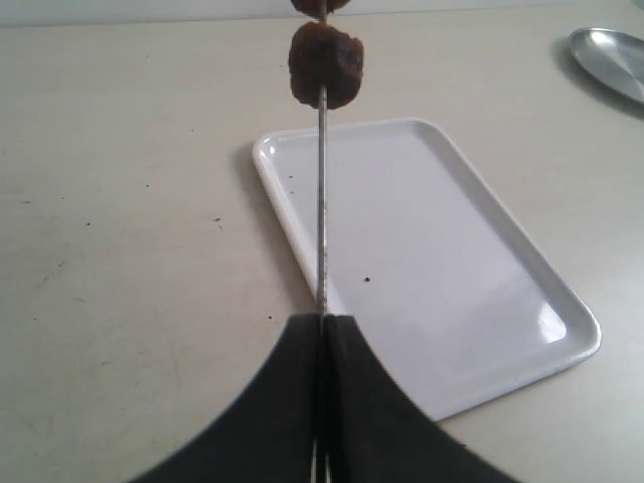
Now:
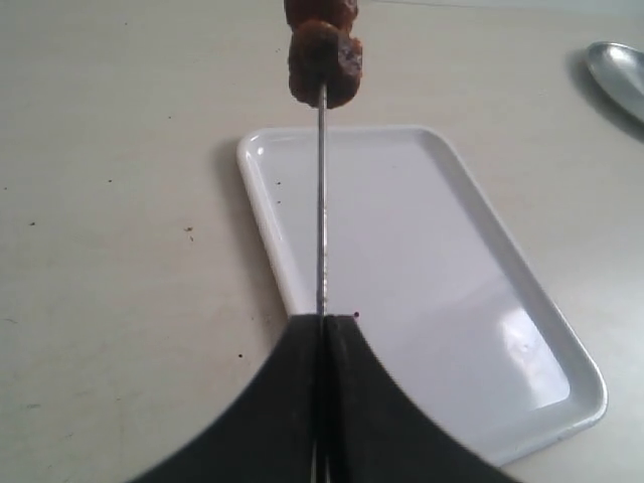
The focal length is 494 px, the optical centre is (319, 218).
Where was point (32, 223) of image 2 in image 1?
[88, 223]
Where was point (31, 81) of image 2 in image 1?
[75, 110]
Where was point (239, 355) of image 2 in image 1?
[269, 317]
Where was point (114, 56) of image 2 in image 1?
[141, 84]
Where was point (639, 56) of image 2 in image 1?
[622, 37]
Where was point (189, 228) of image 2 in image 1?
[217, 219]
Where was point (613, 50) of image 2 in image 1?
[595, 35]
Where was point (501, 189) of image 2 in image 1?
[494, 167]
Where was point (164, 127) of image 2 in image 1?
[189, 138]
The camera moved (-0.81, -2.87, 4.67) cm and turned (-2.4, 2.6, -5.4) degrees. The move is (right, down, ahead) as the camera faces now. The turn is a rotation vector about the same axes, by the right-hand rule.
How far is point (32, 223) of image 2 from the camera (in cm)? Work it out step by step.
Same point in image 1: (88, 223)
Lens distortion: small
With the camera's turn undone = (88, 223) rotated by (2.4, -2.6, 5.4) degrees = (61, 179)
Disparity in y = 179 - 223 = -44 px
Pixels from centre = 179 - 218 = -39 px
Depth = (focal length * move down - pixels from centre * move ahead) / disparity = (494 * (-2.87) - (-39) * 4.67) / (-44) = (-1417.78 - (-182.13)) / (-44) = -1235.65 / (-44) = 28.1 cm
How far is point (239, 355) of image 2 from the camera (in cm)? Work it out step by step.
Same point in image 1: (269, 317)
Lens distortion: small
With the camera's turn undone = (269, 317) rotated by (2.4, -2.6, 5.4) degrees = (239, 290)
Disparity in y = 290 - 355 = -65 px
Pixels from centre = 290 - 218 = 72 px
Depth = (focal length * move down - pixels from centre * move ahead) / disparity = (494 * (-2.87) - 72 * 4.67) / (-65) = (-1417.78 - 336.24) / (-65) = -1754.02 / (-65) = 27.0 cm
